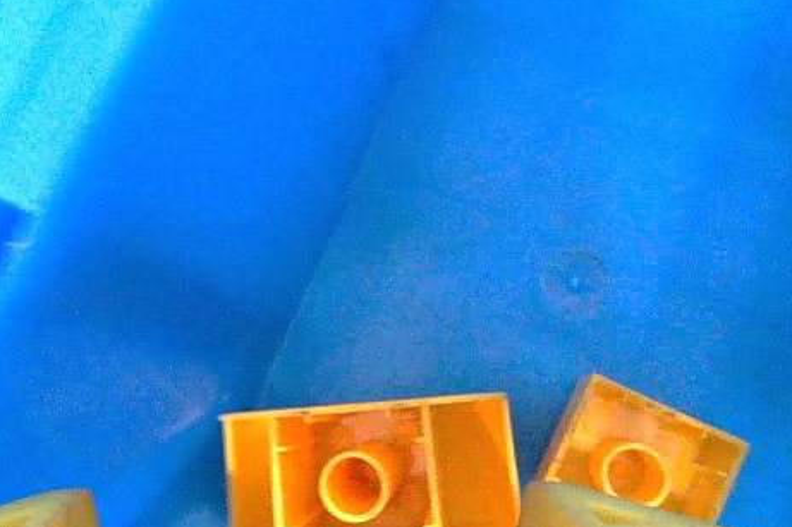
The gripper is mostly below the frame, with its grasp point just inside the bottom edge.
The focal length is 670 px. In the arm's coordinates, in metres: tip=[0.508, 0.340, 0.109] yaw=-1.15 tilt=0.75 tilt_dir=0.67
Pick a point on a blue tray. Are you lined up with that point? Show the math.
Blue tray: pixel (576, 110)
Going straight down, the gripper lands at: (352, 501)
Gap right in the image ≈ 0.056 m
Gap up in the image ≈ 0.094 m
Image right, in the arm's axes = (cos(yaw), sin(yaw)) = (cos(-1.15), sin(-1.15)) = (0.408, -0.913)
Image up, in the arm's axes = (-sin(yaw), cos(yaw)) = (0.913, 0.408)
Move = gap right × image right + gap up × image up = 0.056 × (0.408, -0.913) + 0.094 × (0.913, 0.408) = (0.109, -0.013) m
New position = tip + move = (0.508, 0.340) + (0.109, -0.013) = (0.617, 0.327) m
Length of the move = √(0.109² + (-0.013)²) = 0.110 m
Lined up (within 0.02 m)? 0.110 ≥ 0.02, so no
